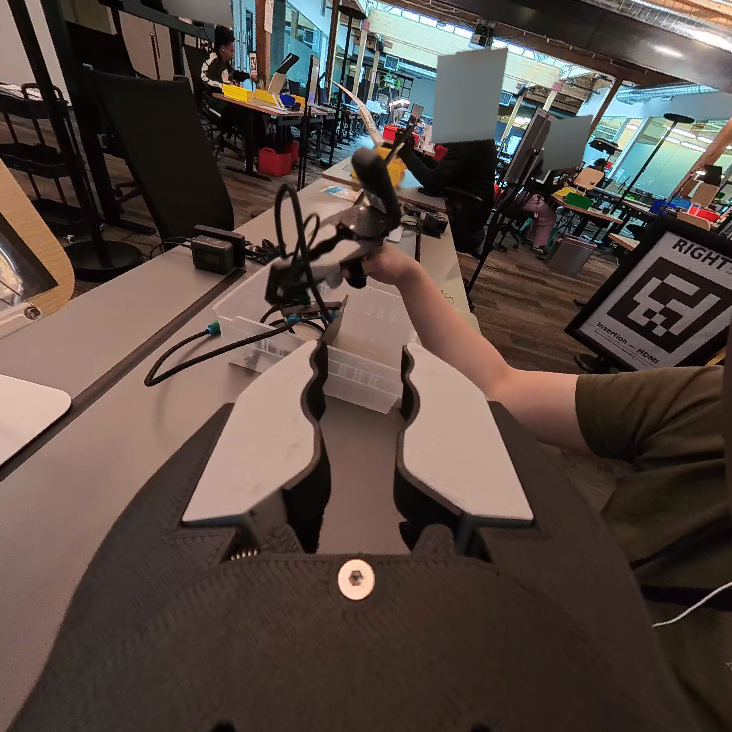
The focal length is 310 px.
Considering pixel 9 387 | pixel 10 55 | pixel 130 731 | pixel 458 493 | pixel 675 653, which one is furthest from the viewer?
pixel 10 55

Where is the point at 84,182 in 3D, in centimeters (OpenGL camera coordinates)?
(-141.7, 92.4, -154.6)

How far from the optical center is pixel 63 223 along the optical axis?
6.044 ft

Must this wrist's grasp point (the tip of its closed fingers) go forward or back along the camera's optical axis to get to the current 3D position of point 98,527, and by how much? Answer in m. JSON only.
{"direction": "forward", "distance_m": 0.143}

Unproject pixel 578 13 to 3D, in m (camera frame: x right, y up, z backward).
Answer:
(2.868, 4.752, -4.136)

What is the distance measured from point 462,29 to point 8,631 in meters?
7.481

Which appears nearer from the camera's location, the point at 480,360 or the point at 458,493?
the point at 458,493

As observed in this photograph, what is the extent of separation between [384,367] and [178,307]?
40.8 cm

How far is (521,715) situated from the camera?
0.038 m

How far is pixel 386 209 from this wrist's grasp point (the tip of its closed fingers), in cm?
34.6

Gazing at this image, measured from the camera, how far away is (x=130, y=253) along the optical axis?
1.816m

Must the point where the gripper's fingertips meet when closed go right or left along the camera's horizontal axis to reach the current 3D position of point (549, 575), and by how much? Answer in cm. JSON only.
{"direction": "right", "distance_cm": 3.3}

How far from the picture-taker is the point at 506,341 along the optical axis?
2.258 meters

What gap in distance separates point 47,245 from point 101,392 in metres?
0.177

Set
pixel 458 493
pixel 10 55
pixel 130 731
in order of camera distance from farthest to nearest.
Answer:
pixel 10 55 > pixel 458 493 > pixel 130 731

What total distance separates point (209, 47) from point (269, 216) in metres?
4.328

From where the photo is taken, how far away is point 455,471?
0.072m

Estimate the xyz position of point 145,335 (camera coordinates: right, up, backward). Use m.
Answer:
(-0.350, 0.048, -0.487)

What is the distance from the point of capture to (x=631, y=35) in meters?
4.190

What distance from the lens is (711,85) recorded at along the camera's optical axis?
14.386ft

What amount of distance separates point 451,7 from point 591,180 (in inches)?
133.65

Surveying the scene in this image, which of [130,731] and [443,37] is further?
[443,37]

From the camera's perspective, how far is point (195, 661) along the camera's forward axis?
42 mm

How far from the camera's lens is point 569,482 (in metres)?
0.070

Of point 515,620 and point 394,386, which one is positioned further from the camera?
point 394,386

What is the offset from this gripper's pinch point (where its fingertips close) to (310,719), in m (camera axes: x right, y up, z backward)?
(-0.006, -0.052, 0.106)
